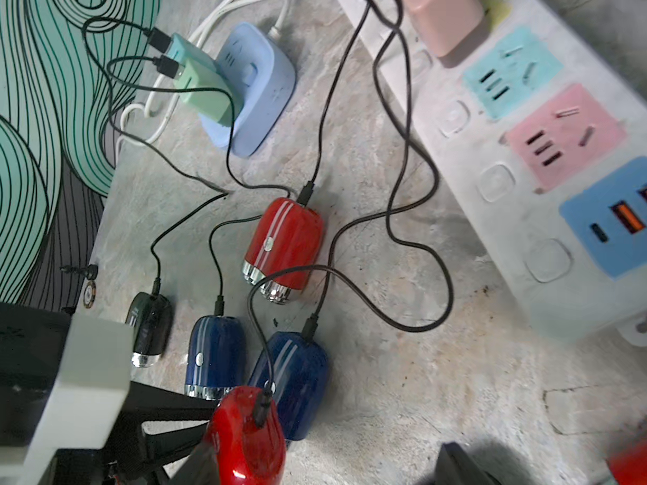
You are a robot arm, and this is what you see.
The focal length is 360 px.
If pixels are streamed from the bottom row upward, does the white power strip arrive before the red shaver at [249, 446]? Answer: No.
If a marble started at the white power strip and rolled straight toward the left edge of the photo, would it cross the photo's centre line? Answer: Yes.
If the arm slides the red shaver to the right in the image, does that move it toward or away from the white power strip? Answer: Toward.
